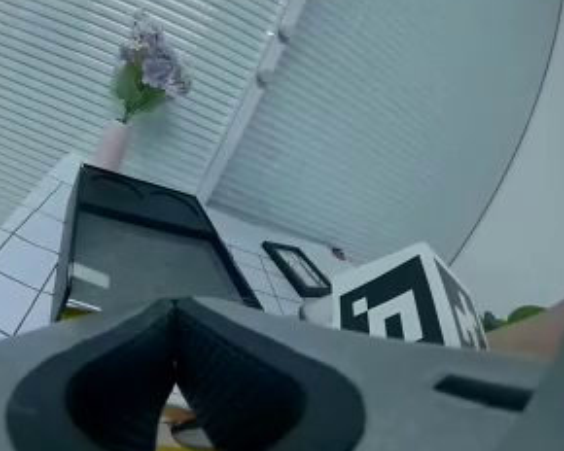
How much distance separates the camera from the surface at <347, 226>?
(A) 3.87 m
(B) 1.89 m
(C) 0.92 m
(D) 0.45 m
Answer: (C) 0.92 m
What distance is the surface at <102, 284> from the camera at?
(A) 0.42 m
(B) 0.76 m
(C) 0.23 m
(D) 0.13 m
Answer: (C) 0.23 m
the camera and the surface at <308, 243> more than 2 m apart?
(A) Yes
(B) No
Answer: (B) No
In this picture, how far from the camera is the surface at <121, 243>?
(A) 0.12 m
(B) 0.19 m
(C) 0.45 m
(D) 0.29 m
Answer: (D) 0.29 m
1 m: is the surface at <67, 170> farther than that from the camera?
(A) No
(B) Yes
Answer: (A) No
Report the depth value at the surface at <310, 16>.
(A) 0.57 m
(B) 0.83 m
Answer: (A) 0.57 m
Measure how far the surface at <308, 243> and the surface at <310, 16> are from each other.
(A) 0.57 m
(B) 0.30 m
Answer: (A) 0.57 m
